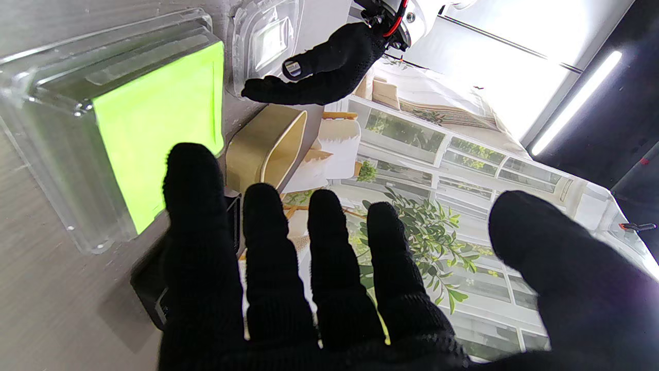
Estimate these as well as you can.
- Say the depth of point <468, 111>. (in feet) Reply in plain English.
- From the lens, point <468, 111> is about 6.0 ft away.
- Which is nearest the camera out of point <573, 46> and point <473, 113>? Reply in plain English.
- Depth-wise, of point <573, 46> and point <473, 113>, the nearer is point <473, 113>.
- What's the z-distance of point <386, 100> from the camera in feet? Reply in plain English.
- The distance between the lens and point <386, 100> is 5.3 ft.
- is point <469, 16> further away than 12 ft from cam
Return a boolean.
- false
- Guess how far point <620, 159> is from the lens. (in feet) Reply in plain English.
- The distance from the camera to point <620, 159> is 7.4 ft.
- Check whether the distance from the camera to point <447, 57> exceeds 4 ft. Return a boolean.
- true
